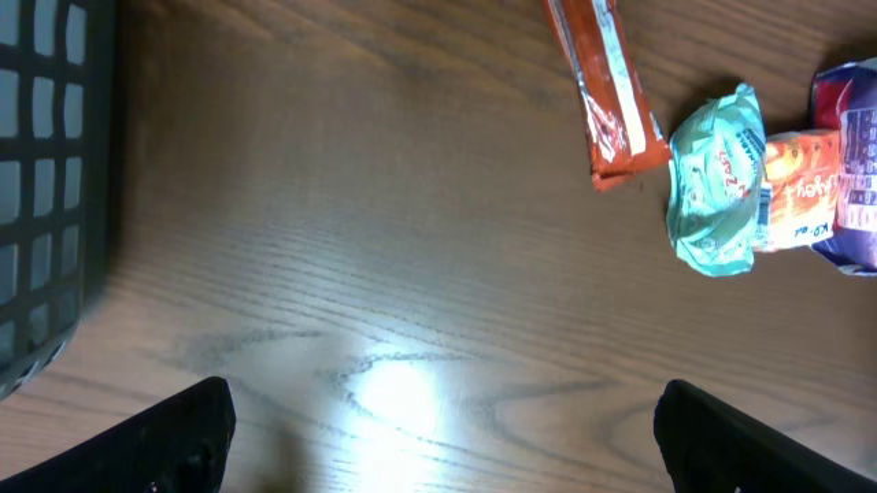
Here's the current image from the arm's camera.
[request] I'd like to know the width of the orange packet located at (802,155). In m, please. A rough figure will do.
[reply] 0.05 meters.
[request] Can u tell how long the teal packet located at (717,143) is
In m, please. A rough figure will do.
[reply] 0.11 meters.
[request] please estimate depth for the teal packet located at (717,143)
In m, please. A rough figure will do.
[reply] 0.26 meters.
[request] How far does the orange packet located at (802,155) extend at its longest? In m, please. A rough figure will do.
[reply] 0.07 meters.
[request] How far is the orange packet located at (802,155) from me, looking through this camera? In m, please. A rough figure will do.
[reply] 0.27 meters.
